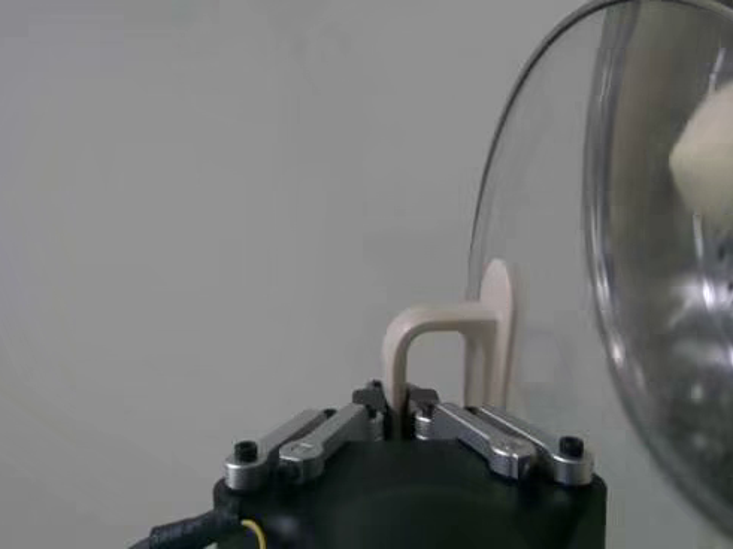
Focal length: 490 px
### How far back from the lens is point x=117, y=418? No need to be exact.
Close to 61 centimetres.

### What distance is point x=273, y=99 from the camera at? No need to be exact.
That's 53 centimetres.

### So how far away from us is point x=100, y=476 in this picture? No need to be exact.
The camera is 63 centimetres from point x=100, y=476.

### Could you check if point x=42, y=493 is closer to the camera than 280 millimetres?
No

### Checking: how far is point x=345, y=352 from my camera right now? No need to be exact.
Depth: 57 centimetres.

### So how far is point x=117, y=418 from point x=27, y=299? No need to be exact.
It comes to 18 centimetres.

